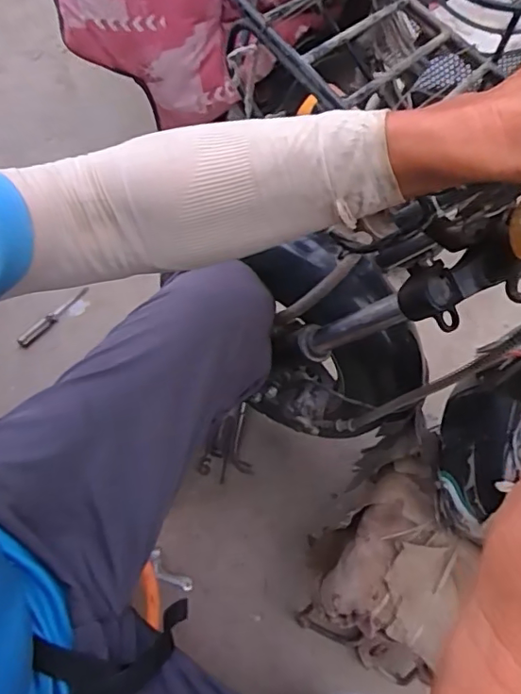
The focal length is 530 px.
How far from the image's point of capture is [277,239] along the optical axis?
1.096 ft

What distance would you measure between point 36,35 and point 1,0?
17.9 cm

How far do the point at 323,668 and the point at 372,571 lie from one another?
0.795 ft

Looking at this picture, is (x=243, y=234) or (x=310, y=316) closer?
(x=243, y=234)

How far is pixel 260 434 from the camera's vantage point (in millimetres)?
969

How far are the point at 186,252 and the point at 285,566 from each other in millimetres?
685

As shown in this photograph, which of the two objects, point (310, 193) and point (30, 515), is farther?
point (30, 515)

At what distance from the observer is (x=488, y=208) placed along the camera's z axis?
0.40 meters

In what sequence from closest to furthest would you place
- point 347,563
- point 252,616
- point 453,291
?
point 453,291, point 347,563, point 252,616

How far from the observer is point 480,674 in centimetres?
16.3

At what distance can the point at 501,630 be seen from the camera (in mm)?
162

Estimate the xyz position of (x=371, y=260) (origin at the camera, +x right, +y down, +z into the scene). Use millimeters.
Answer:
(131, -102, 620)

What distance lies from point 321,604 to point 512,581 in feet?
1.86

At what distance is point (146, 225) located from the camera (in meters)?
0.33

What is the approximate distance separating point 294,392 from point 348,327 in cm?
20.0

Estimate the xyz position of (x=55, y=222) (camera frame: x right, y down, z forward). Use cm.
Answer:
(-12.2, -7.5, 31.4)

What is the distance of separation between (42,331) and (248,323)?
64.6cm

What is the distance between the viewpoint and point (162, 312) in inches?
21.18

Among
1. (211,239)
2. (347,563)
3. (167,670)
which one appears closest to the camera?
(211,239)

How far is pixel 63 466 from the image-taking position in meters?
0.52

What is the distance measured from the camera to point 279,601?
84.3 cm

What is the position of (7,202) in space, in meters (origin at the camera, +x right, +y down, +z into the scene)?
(-0.138, -0.079, 0.287)

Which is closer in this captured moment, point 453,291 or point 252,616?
point 453,291
